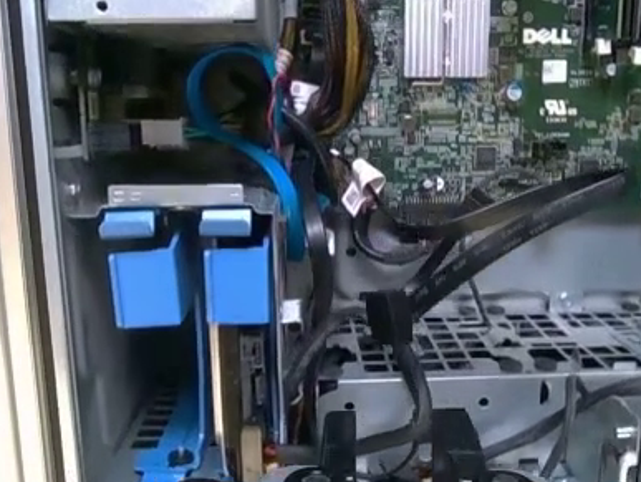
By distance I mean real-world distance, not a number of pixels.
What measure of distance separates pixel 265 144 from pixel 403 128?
10.0 centimetres

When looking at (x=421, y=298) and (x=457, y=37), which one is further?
(x=457, y=37)

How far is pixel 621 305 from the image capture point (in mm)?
382

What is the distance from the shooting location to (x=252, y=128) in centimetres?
28.5

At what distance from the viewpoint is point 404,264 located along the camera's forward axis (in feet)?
1.176

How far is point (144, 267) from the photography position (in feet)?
0.716

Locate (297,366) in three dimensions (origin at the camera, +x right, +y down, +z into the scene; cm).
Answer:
(-0.9, 4.8, 25.0)

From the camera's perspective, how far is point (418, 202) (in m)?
0.351

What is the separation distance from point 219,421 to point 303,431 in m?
0.062

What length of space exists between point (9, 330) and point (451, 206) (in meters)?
0.263

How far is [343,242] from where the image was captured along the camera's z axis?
36.8 cm

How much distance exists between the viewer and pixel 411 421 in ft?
0.939

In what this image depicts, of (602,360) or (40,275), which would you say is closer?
(40,275)

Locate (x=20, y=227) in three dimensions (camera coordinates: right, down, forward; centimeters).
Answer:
(-16.9, -0.8, 37.3)

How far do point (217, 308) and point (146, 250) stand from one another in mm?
31

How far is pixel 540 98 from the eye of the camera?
344 mm

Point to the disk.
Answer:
[237,280]

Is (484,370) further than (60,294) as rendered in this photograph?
Yes
